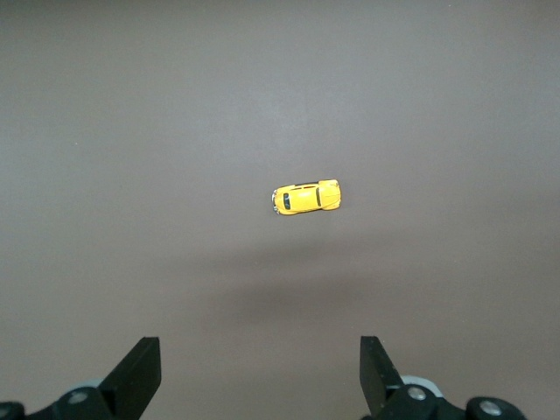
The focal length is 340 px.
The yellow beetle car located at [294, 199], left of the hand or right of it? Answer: The yellow beetle car located at [294, 199]? right.
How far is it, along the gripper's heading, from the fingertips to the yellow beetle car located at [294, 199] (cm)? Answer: Looks like 37.3 cm.
